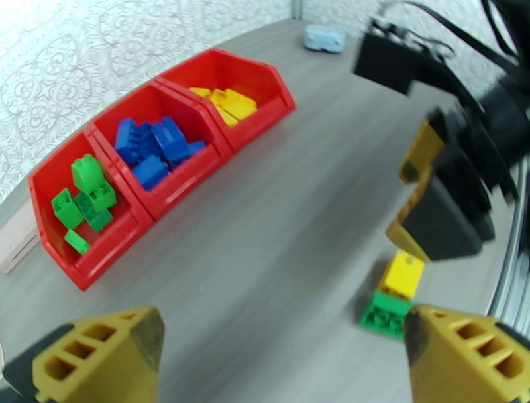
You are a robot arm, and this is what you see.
What 3D move in camera directions (left/right, up/down, forward/back) takes the blue lego at (152, 170) to the position of the green lego at (67, 211)?
Left by 4.6 inches; down by 2.0 inches; back by 1.4 inches
Is the robot hand farther left than the green brick at (87, 172)? Write 1 for yes and 0 for no.
0
For the gripper to distance itself from the yellow brick at (401, 278), does it need to move left or right?
Left
Moving the yellow brick at (401, 278) toward the green brick at (87, 172): up or down, as seen in the picture?
Up
